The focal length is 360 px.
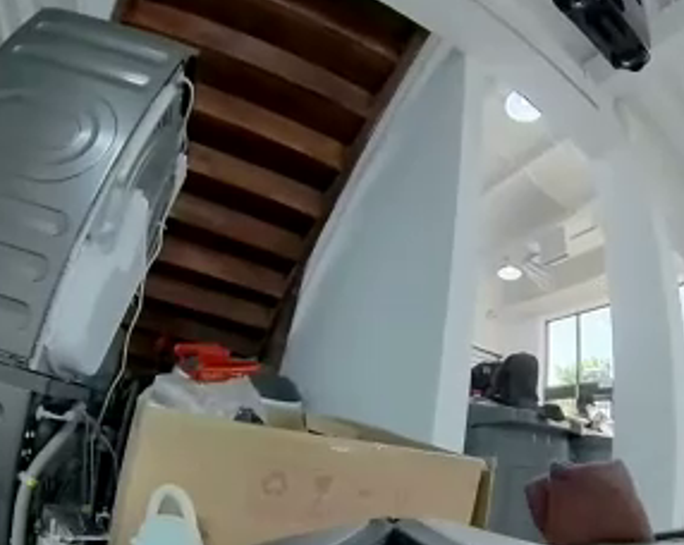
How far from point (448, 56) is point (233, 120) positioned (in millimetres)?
1043

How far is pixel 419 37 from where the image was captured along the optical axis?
1.541 metres

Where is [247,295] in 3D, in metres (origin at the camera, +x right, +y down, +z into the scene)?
(-0.613, 0.136, 2.337)

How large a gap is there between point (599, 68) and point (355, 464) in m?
1.991

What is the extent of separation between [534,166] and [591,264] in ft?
3.600

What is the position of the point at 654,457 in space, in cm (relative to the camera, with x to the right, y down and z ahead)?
(106.1, 59.0, 85.0)

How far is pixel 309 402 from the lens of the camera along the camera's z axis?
1.649 m

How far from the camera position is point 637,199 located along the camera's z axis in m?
1.323

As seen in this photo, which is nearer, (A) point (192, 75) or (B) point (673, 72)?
(A) point (192, 75)

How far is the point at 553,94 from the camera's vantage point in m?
1.428

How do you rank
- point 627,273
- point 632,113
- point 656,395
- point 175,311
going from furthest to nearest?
point 175,311 → point 632,113 → point 627,273 → point 656,395

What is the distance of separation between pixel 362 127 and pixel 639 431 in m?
1.783

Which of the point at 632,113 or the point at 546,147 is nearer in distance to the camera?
the point at 632,113

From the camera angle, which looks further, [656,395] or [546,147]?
[546,147]

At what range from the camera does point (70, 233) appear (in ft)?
2.119

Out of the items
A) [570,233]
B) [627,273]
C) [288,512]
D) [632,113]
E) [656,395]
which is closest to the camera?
[288,512]

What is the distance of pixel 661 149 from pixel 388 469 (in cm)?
250.8

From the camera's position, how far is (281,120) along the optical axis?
177.8cm

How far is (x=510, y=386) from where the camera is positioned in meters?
1.086

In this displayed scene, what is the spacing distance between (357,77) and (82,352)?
1605 mm

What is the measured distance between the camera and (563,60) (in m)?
1.336

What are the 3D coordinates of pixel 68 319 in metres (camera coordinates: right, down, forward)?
(-0.538, 0.069, 0.630)

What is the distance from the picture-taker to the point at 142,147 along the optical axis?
2.692 feet
